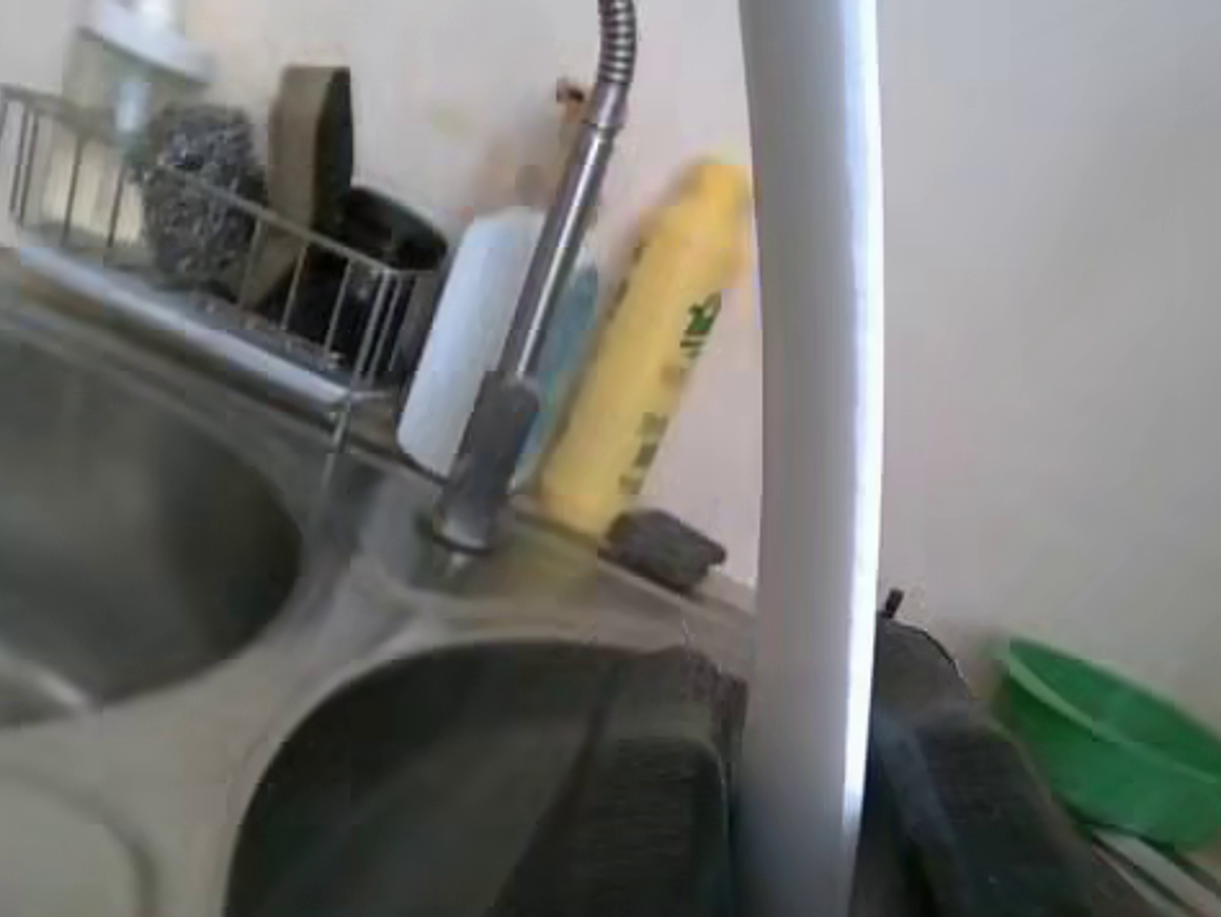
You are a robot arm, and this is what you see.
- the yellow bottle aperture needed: 4.5 cm
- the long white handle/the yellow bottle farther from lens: the yellow bottle
